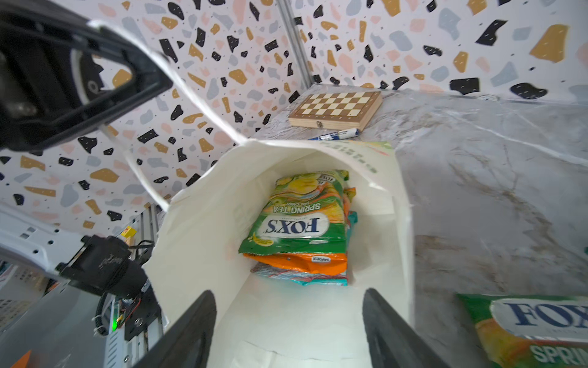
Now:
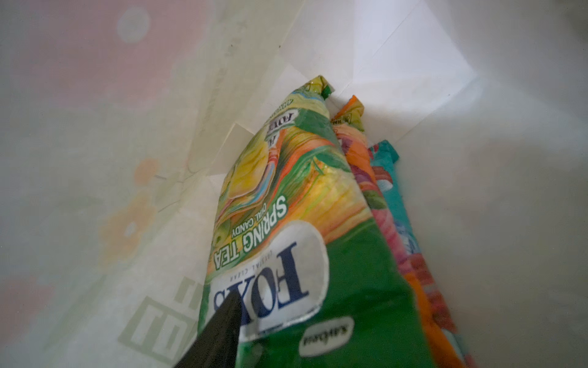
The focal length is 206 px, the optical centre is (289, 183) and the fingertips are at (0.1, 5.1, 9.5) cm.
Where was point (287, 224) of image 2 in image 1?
[317, 212]
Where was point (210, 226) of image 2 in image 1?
[267, 192]
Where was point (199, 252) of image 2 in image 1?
[261, 200]
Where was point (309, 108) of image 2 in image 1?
[339, 181]
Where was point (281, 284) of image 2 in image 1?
[309, 226]
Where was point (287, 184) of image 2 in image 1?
[322, 201]
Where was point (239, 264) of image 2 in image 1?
[287, 215]
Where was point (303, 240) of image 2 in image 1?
[322, 219]
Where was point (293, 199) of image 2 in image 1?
[323, 206]
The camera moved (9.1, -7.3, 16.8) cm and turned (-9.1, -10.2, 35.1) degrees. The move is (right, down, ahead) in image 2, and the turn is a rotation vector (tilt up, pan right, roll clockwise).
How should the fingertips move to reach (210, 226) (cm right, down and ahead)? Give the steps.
Same point in image 1: (267, 192)
Lens distortion: small
Without the rotation = (267, 192) rotated by (9.1, 10.2, -35.1) degrees = (301, 161)
Disparity in x = 301 - 210 = 91 px
Pixels from centre = 301 - 289 = 12 px
Depth = (focal length · move right - pixels from centre · move ahead) / disparity = (206 · 9.1 - 12 · 16.8) / 91 = (1874.6 - 201.6) / 91 = 1673 / 91 = 18.4 cm
Right of the camera ≈ -7.1 cm
Down from the camera ≈ 3.6 cm
Offset = (right, down, depth) - fingertips = (-7.1, 3.6, 18.4) - (0.1, 5.1, 9.5) = (-7.2, -1.5, 8.9) cm
Would the fingertips close on that exact spot? no
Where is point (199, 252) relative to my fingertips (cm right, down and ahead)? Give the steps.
Same point in image 1: (261, 200)
Lens distortion: small
Without the rotation = (261, 200) rotated by (9.1, 10.2, -35.1) degrees = (301, 171)
Disparity in x = 301 - 199 = 102 px
Pixels from centre = 301 - 289 = 12 px
Depth = (focal length · move right - pixels from centre · move ahead) / disparity = (206 · 9.1 - 12 · 16.8) / 102 = (1874.6 - 201.6) / 102 = 1673 / 102 = 16.4 cm
Right of the camera ≈ -7.2 cm
Down from the camera ≈ 5.1 cm
Offset = (right, down, depth) - fingertips = (-7.2, 5.1, 16.4) - (0.1, 5.1, 9.5) = (-7.3, 0.0, 6.9) cm
Would the fingertips close on that exact spot? no
